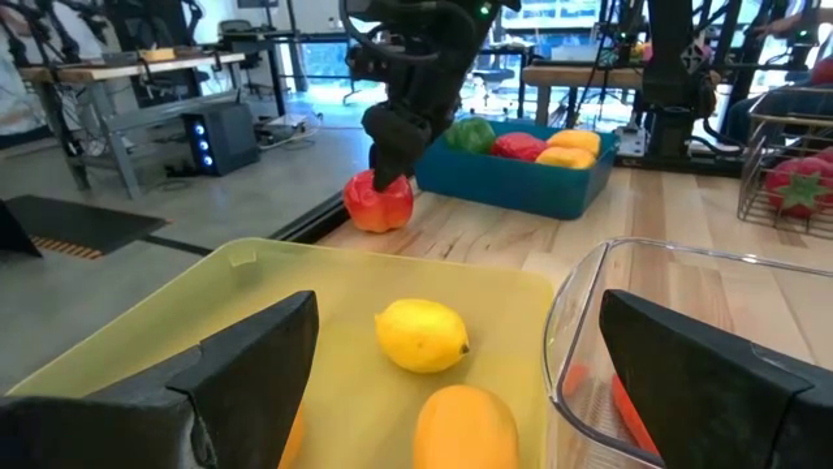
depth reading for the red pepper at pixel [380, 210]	46.4 centimetres
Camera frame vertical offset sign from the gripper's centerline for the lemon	Down
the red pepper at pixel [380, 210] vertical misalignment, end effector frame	7.4 centimetres down
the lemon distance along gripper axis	14.2 centimetres
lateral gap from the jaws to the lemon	1.0 centimetres to the left
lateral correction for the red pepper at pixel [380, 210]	Left
